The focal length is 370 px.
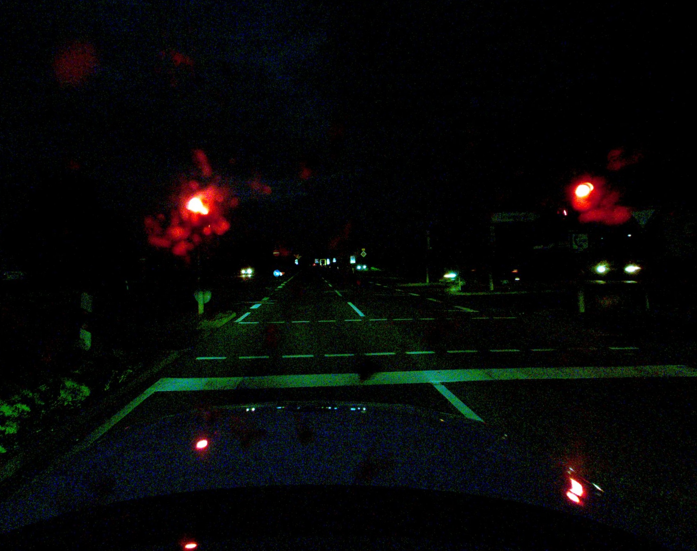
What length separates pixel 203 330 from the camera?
837cm

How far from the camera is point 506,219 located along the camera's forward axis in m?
18.7

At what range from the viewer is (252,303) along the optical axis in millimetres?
14840

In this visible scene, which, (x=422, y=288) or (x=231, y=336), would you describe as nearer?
(x=231, y=336)

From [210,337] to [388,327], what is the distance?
13.4ft

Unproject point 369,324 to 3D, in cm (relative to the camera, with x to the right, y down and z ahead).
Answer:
(47, 120, 938)

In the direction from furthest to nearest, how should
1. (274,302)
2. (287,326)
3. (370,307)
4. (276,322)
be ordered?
1. (274,302)
2. (370,307)
3. (276,322)
4. (287,326)

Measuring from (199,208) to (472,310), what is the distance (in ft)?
29.1

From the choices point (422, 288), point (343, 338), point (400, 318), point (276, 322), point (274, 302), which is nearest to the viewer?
point (343, 338)

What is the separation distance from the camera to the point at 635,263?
2500 cm

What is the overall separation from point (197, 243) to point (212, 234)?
1.70ft

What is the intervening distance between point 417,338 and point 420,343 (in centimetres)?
38

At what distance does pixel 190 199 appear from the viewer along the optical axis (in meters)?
10.0

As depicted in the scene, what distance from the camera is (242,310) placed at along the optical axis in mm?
12071

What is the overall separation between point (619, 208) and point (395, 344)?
28.3ft

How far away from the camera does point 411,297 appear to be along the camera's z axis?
667 inches

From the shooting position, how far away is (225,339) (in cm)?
735

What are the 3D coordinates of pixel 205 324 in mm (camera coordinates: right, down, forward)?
(-3684, 1240, 9006)

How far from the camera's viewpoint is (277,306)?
1328 cm

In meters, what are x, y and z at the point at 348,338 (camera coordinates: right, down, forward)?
(-0.04, 1.27, 7.60)

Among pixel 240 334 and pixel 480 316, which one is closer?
pixel 240 334

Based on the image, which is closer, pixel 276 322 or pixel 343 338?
pixel 343 338

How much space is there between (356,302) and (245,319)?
17.6 ft
